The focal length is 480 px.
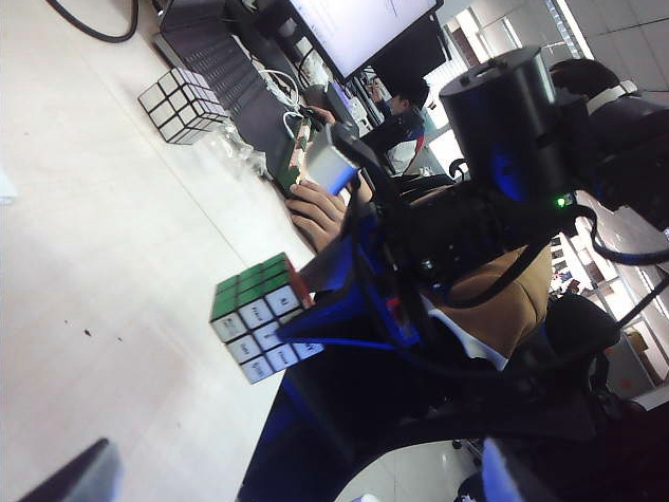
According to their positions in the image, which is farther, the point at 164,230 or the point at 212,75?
the point at 212,75

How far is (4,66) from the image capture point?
369mm

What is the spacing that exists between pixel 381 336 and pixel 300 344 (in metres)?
0.058

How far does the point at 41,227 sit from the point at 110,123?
170 millimetres

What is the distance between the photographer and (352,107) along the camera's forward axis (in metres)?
1.638

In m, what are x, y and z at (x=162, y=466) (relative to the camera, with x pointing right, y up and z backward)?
(-0.106, -0.133, -0.298)

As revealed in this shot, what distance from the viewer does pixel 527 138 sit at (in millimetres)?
260

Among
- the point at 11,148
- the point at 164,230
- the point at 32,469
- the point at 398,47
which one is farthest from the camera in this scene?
the point at 398,47

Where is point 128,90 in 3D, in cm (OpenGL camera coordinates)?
(-21.9, 17.1, -51.7)

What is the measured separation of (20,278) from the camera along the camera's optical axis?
0.284 m

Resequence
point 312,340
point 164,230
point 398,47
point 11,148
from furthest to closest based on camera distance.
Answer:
point 398,47 → point 164,230 → point 11,148 → point 312,340

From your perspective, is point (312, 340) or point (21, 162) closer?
point (312, 340)

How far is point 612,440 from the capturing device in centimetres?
42.4

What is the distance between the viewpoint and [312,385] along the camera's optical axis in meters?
0.739

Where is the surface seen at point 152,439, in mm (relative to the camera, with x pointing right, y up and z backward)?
(-113, -117, -302)

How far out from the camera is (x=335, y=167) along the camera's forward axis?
0.265 m

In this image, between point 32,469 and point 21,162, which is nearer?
point 32,469

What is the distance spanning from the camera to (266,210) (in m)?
0.669

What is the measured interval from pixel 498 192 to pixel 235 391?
0.258 meters

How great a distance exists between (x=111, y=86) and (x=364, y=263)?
0.368 metres

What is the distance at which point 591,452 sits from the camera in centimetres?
42.7

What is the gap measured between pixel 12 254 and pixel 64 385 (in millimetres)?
85

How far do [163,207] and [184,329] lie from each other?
129mm
